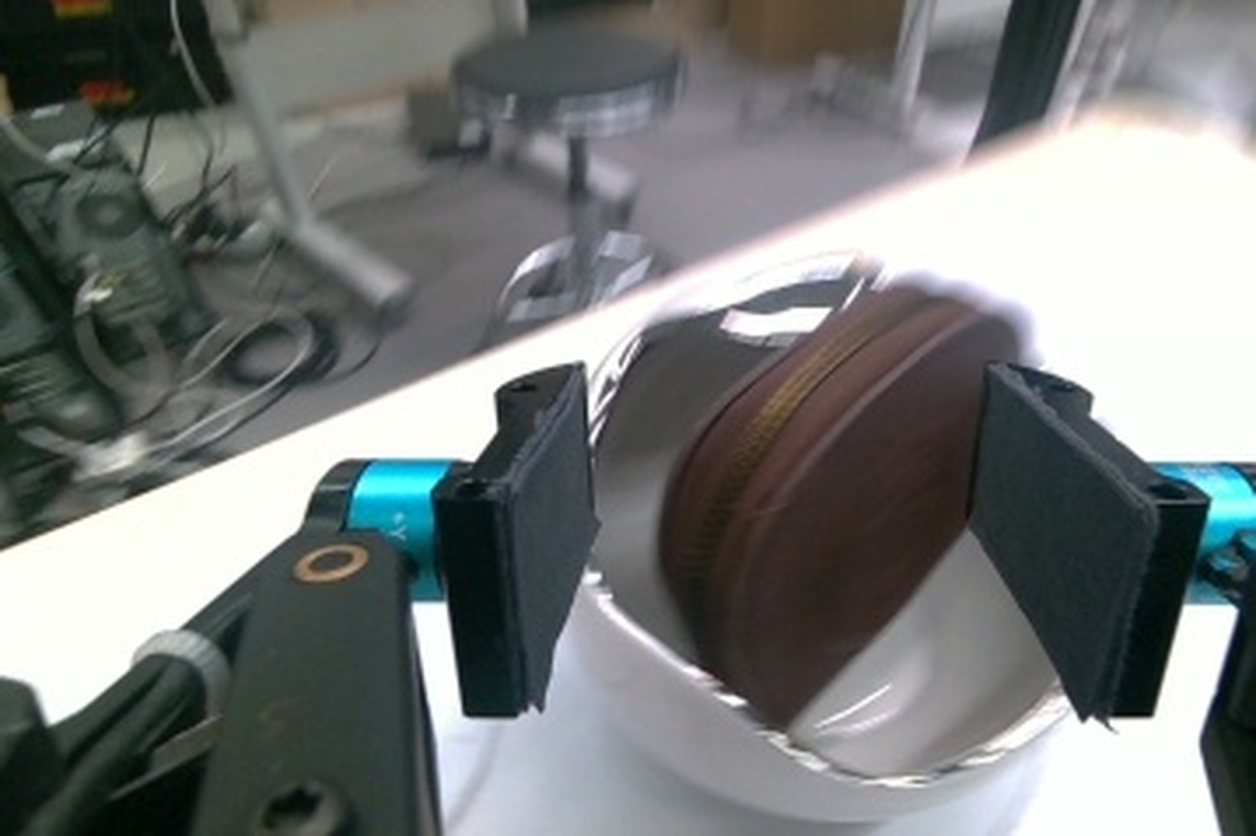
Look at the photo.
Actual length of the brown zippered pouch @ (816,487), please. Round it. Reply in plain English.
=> It measures roughly 4 in.
